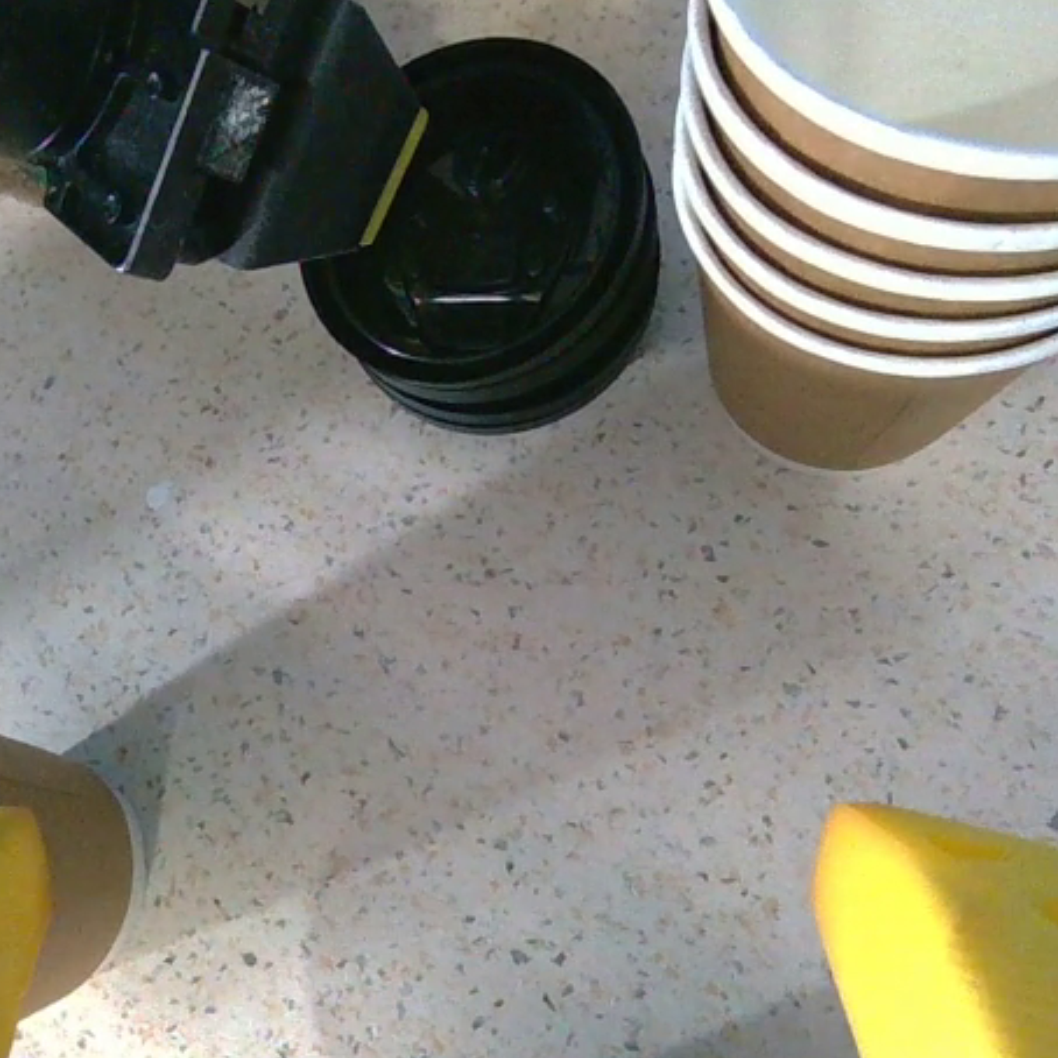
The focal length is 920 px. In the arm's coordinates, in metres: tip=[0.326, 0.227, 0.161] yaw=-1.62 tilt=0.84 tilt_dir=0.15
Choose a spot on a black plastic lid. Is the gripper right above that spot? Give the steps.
Black plastic lid: at (495, 306)
Going straight down, the gripper lands at: (551, 855)
Error right in the image: about -0.002 m
Error up in the image: about 0.131 m
Image right, in the arm's axes = (cos(yaw), sin(yaw)) = (cos(-1.62), sin(-1.62)) = (-0.049, -0.999)
Image up, in the arm's axes = (-sin(yaw), cos(yaw)) = (0.999, -0.049)
Move = error right * image right + error up * image up = -0.002 * (-0.049, -0.999) + 0.131 * (0.999, -0.049) = (0.131, -0.004) m
Target = tip + move = (0.326, 0.227) + (0.131, -0.004) = (0.457, 0.223) m
Distance to move = sqrt(0.131^2 + (-0.004)^2) = 0.131 m
Lined up (within 0.02 m)? 0.131 >= 0.02, so no
